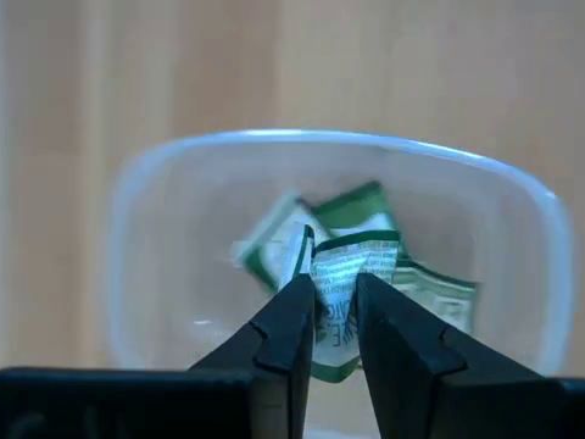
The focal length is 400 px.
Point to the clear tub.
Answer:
(215,201)

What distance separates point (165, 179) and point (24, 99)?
8.6 cm

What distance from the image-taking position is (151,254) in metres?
0.18

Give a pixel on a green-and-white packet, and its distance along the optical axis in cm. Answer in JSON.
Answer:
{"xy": [345, 293], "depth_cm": 10.7}

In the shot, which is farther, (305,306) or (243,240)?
(243,240)

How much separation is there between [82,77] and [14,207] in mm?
77

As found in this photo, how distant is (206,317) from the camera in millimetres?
181

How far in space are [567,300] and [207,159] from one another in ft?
0.51

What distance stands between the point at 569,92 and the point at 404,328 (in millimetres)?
129

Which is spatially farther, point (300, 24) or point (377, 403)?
point (300, 24)

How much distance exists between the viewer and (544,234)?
15.1cm

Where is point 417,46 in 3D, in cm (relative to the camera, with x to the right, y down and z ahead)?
(4.9, -6.7, 15.5)

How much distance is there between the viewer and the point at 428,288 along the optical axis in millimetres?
145

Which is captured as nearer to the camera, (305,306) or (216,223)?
(305,306)

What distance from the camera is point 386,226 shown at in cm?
15.4

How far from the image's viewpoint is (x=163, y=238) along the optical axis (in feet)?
0.60

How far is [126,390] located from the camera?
0.03 metres

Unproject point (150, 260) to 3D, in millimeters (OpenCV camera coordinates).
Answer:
(-67, 19, 184)

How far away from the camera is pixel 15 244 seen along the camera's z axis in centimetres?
20.1
